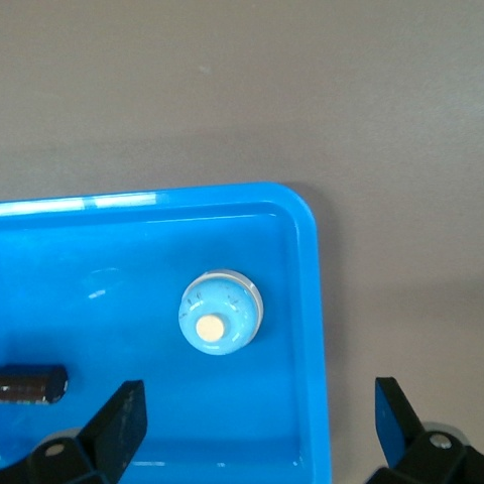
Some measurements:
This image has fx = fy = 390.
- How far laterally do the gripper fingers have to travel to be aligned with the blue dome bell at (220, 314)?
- left 0.034 metres
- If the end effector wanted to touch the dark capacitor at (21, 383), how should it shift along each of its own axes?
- left 0.204 metres; down 0.073 metres; forward 0.148 metres
